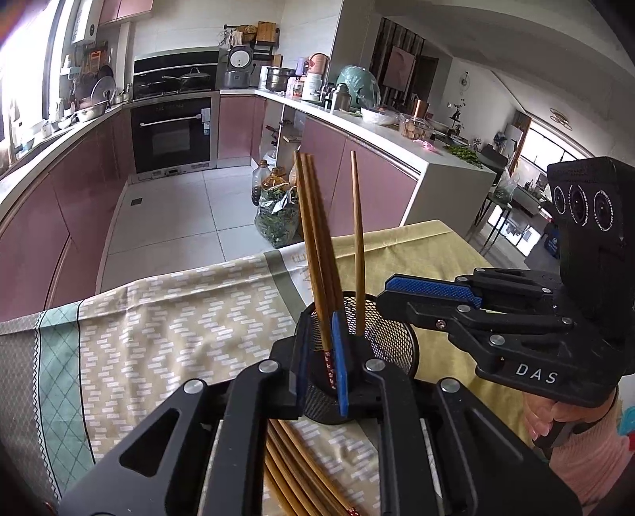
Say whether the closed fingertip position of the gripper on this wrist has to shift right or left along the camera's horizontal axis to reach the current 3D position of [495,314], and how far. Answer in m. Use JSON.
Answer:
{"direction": "right", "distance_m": 0.084}

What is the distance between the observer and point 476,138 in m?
4.351

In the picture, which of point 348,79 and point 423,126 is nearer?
point 423,126

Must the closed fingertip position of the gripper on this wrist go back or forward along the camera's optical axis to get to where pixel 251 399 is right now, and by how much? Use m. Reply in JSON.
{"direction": "back", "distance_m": 0.067}

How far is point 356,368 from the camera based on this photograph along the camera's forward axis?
83 millimetres

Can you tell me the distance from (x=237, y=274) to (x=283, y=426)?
189 mm

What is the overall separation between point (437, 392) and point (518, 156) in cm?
751.5

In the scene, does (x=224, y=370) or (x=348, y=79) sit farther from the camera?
(x=348, y=79)

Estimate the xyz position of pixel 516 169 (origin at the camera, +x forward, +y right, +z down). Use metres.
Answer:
(4.661, 5.257, -2.335)

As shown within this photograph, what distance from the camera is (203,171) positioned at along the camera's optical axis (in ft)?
6.863

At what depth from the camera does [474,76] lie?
3.146 metres

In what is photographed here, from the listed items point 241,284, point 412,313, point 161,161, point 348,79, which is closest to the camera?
point 412,313

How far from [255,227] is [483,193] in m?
1.379

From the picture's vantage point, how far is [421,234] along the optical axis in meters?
0.466

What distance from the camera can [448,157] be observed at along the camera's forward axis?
79.8cm

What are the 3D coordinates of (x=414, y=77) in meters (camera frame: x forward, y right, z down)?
(3.035, 1.564, -2.970)

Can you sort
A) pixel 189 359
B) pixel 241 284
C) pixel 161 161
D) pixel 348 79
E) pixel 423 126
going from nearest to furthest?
pixel 189 359
pixel 241 284
pixel 423 126
pixel 348 79
pixel 161 161

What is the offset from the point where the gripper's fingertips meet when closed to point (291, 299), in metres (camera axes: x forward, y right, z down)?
(0.164, -0.035, 0.018)

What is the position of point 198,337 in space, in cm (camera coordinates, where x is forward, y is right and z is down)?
(22.9, -13.0, 8.7)

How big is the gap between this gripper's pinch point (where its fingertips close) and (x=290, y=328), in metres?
0.146

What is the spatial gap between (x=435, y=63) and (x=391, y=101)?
4.632 ft

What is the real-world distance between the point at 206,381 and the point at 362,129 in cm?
91.3

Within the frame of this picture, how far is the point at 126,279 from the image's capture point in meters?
1.055

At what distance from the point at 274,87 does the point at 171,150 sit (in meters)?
1.086

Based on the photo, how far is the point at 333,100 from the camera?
1.156 metres

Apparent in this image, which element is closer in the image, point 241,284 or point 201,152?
point 241,284

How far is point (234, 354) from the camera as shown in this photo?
22.6 centimetres
